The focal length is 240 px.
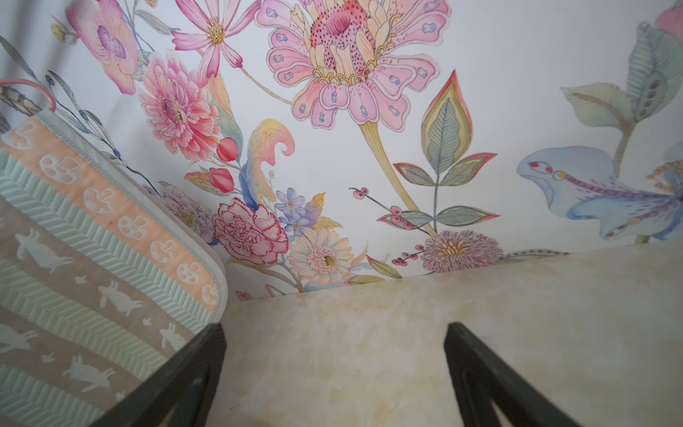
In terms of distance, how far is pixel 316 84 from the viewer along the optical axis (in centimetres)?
22.5

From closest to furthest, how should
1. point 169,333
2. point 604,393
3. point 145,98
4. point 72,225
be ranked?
point 604,393, point 72,225, point 169,333, point 145,98

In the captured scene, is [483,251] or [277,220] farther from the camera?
[277,220]

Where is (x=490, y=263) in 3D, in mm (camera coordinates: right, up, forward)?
(190, -66, 288)

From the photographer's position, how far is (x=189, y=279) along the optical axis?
0.883ft

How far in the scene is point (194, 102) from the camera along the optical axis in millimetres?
272

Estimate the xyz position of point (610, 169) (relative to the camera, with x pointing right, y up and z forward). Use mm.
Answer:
(232, 27, 199)

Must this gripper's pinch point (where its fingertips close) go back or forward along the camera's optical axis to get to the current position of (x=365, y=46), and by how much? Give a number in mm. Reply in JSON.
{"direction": "forward", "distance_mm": 102}

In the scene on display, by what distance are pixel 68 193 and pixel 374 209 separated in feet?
0.97

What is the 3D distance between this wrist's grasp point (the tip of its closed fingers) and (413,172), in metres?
0.19

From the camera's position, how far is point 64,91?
1.047ft

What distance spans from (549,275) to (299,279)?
339 mm

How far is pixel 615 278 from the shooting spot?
216mm

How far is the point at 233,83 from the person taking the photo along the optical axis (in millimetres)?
246

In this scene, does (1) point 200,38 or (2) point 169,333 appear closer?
(1) point 200,38

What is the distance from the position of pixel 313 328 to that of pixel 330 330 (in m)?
0.03

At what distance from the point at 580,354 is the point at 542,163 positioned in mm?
149

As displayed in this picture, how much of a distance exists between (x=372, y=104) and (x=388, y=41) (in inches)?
1.87

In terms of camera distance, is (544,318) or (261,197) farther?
(261,197)

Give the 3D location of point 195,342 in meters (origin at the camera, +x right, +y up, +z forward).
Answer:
(-0.047, -0.044, 0.081)

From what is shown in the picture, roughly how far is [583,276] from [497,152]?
144mm

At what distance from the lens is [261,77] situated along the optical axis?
0.23 meters

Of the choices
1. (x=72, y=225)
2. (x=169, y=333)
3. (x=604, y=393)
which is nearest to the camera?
(x=604, y=393)

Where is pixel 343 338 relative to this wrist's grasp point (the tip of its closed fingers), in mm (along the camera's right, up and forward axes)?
(12, -122, 235)

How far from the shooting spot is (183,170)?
0.34 metres

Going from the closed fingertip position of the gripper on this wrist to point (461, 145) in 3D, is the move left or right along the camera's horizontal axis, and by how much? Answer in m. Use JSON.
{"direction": "right", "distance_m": 0.118}

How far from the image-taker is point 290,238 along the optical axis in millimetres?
362
